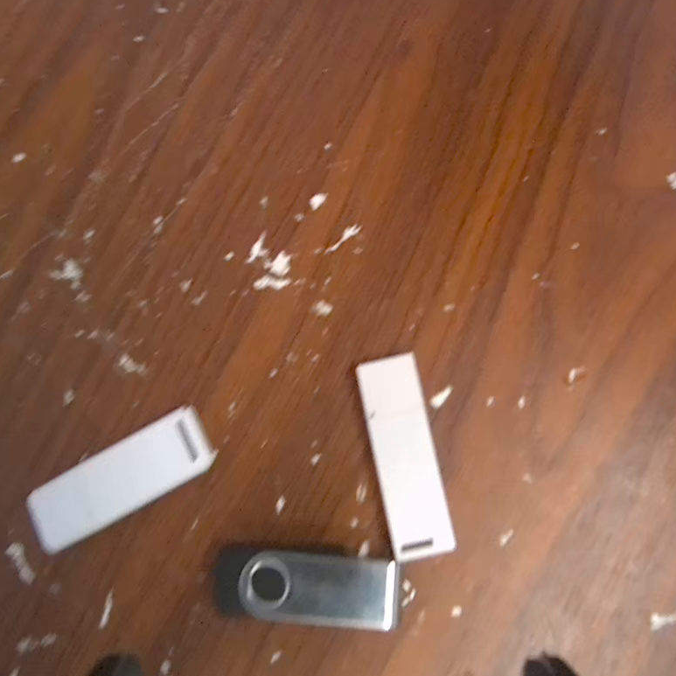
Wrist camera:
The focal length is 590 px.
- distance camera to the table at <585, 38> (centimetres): 20.5
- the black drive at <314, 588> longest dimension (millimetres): 56
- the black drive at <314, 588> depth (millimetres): 172
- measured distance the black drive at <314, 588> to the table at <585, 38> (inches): 7.6
